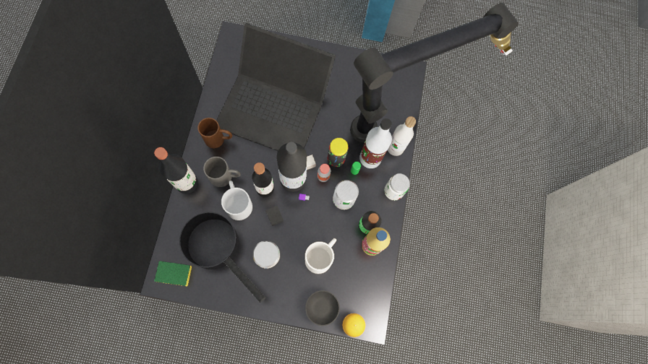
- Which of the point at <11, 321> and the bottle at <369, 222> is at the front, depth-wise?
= bottle at <369, 222>
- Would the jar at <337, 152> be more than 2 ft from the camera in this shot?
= yes
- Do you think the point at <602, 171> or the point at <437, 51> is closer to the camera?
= point at <437, 51>
